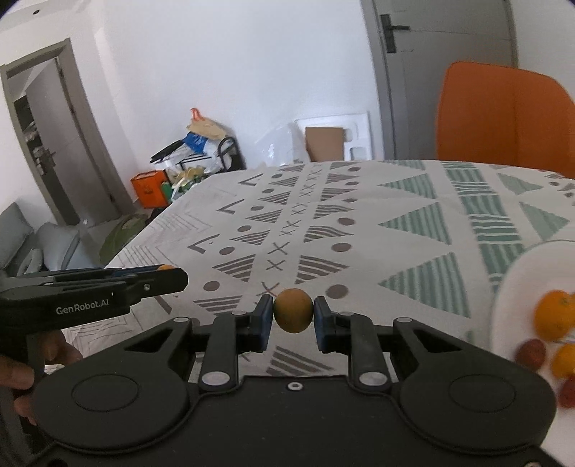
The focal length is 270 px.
Determine whether point [214, 54] is positioned farther from the camera than point [147, 97]. Answer yes or no.
Answer: no
Determine whether point [133, 313] is positioned farther from the camera than point [136, 85]. Answer yes or no.
Answer: no
Determine whether point [243, 207] is positioned farther from the camera than point [382, 319]. Answer yes or no.
Answer: yes
For this image, determine the depth of point [114, 320]. [centimeters] Leave out the unit.
Answer: 24.5
What's the 3D distance point [133, 313] to point [147, 97]? [centimeters] Leave out the unit.
Answer: 223.6
